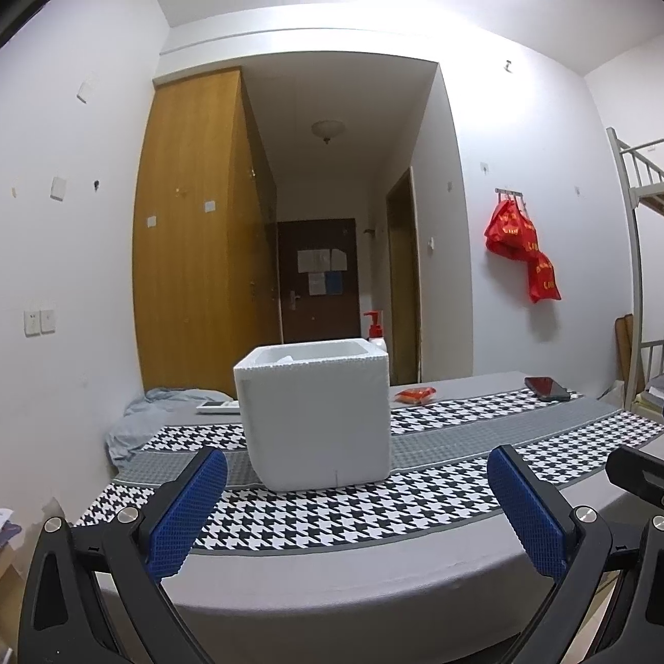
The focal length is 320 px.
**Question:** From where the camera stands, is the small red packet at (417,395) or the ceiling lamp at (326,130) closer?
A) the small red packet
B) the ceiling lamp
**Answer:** A

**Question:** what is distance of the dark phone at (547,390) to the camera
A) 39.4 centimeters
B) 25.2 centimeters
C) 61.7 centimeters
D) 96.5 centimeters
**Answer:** C

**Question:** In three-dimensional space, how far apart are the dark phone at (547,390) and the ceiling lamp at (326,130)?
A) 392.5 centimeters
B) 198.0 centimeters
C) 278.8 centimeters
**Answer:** C

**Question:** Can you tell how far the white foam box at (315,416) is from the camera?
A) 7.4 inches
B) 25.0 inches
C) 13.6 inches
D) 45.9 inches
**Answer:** C

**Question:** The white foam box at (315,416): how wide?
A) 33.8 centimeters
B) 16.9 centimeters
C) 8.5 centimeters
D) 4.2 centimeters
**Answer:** B

